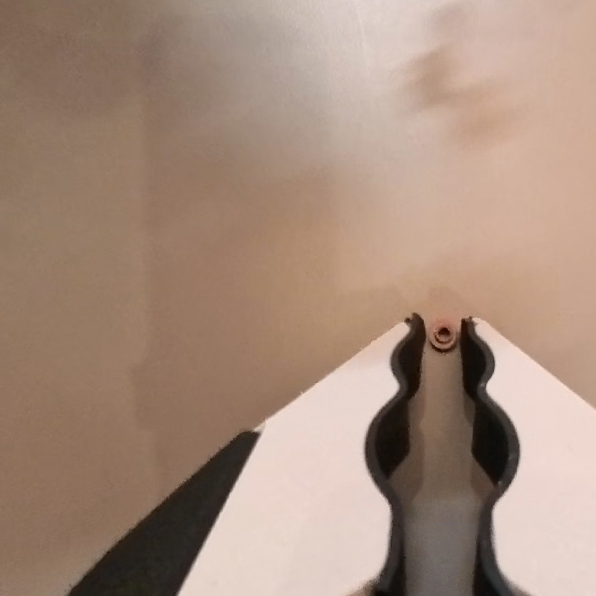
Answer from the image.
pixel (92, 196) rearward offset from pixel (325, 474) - 9.4 centimetres
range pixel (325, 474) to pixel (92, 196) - 12.1 centimetres
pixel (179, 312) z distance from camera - 16.8 centimetres
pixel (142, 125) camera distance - 18.1 centimetres
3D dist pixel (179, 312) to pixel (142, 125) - 5.3 centimetres
